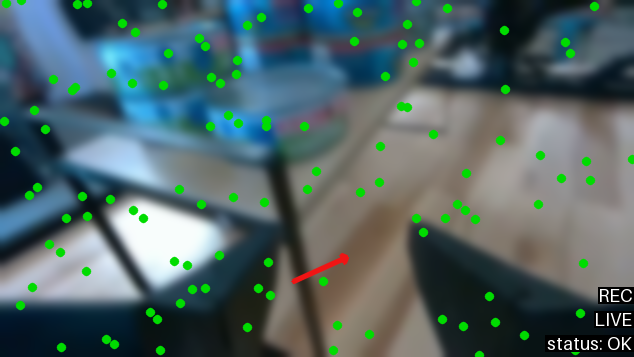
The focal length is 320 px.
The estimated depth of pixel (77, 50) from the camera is 4.163 meters.
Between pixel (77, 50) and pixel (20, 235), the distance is 5.050 meters.
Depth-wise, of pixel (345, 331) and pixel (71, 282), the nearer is pixel (345, 331).
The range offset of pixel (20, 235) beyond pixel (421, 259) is 0.276 meters.
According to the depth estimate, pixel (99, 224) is 0.283 meters from the camera.
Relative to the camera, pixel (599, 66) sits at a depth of 0.513 meters.
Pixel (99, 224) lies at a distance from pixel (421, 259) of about 0.294 meters.
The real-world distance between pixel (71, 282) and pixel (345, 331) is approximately 0.285 meters.
